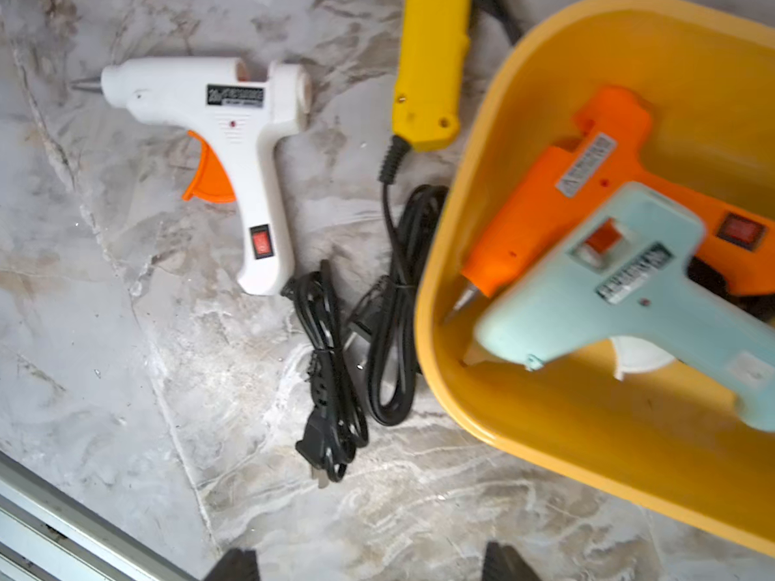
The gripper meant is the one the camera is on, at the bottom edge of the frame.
What planar move lines the claw up with the light blue gun at (x=609, y=285), no forward motion in millimeters?
Right by 94 millimeters; up by 21 millimeters.
What planar move lines the claw up with the white glue gun at (x=197, y=92), no forward motion in millimeters?
Left by 88 millimeters; up by 85 millimeters.
What's the remaining forward stroke to the white glue gun at (x=197, y=92) in millimeters?
176 millimeters.
How far ahead of your fingertips is the light blue gun at (x=609, y=285), counting only the way the gripper faces in millimeters?
102 millimeters.
